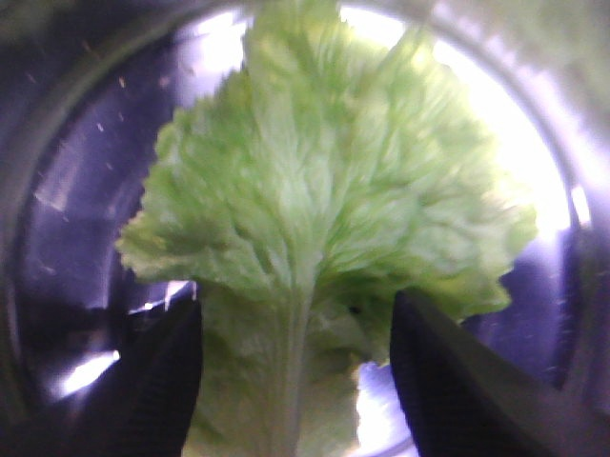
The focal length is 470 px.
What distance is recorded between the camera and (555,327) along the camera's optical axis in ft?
0.47

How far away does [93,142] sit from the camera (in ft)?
0.43

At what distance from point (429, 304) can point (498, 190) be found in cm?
3.6

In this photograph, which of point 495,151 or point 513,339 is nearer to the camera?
point 495,151

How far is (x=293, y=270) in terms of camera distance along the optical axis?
0.12 m

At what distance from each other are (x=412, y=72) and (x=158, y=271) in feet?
0.26

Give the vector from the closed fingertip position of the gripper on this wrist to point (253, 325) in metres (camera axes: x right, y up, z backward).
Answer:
(-0.011, 0.000, -0.001)

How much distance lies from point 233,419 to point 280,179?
6.4cm

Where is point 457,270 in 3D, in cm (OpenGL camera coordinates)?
(4.2, -1.6, -12.3)

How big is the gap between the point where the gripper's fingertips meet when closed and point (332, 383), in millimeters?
21

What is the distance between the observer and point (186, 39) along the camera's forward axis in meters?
0.13

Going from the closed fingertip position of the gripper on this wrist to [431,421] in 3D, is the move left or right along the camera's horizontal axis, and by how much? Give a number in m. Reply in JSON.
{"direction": "right", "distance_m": 0.027}

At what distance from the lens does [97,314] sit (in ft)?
0.43

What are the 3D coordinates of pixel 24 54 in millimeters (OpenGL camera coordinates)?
(-65, 37, -115)

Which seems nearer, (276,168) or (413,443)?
(276,168)

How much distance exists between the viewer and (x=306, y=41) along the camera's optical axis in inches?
4.38

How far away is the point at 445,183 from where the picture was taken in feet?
0.39

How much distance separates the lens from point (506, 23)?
0.421 ft

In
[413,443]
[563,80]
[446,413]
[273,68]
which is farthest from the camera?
[413,443]

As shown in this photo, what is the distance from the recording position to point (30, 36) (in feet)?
0.37

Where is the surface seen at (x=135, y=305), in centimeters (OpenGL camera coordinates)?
(-4.4, -2.7, -13.3)

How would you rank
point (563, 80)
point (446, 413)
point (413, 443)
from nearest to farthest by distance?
point (446, 413) → point (563, 80) → point (413, 443)

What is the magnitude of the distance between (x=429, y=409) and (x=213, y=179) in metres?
0.07

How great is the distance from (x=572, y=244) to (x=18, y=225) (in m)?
0.16

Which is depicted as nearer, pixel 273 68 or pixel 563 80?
pixel 273 68

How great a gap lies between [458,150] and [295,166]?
1.63 inches

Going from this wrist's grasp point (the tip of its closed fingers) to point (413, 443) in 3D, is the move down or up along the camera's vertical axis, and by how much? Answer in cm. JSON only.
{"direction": "down", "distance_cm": 4.6}
